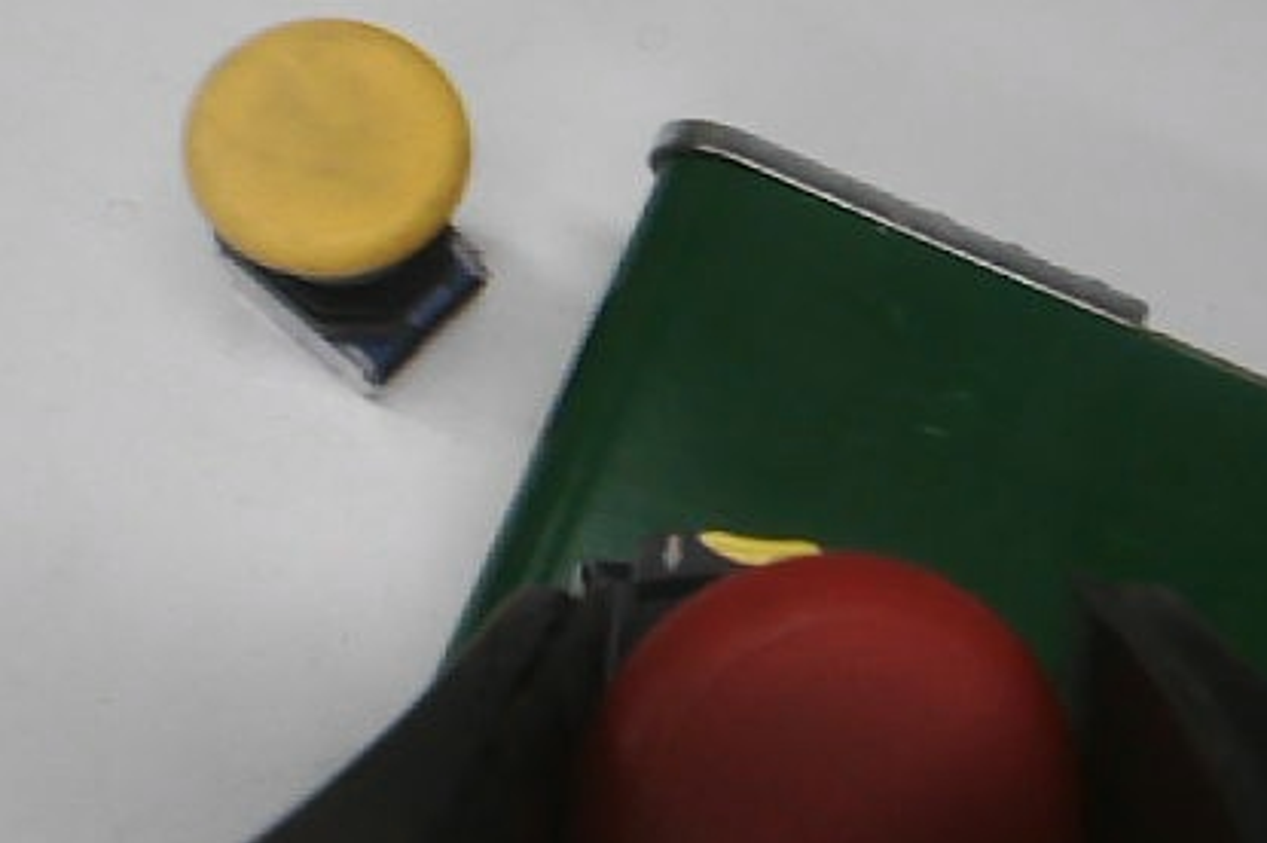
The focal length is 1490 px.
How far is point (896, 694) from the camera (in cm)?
10.8
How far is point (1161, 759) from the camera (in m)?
0.10
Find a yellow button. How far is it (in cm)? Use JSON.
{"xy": [328, 123], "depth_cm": 20.9}
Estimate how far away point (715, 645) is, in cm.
10.8
